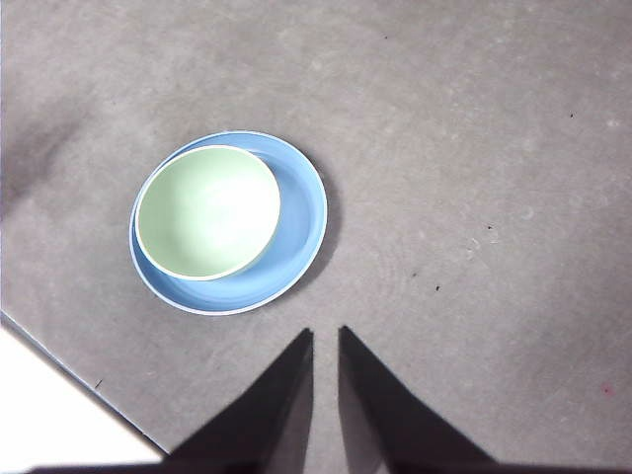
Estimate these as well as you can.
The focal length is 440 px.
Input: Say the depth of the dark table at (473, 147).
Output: The depth is 18.8 inches.
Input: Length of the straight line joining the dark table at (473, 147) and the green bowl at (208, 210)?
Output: 11.3 inches or so.
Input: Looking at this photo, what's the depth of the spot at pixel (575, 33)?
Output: Maybe 20.5 inches.
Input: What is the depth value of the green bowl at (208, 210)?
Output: That's 18.2 inches.
